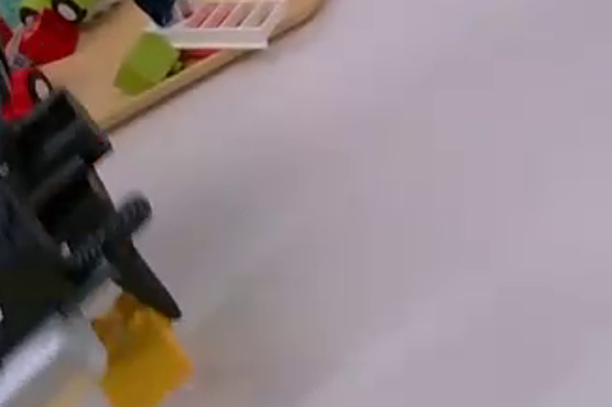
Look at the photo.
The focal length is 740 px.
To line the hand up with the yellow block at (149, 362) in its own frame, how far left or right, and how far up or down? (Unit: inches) 2.6 inches left and 5.6 inches down.
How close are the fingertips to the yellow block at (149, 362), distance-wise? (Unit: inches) Around 8.3 inches.
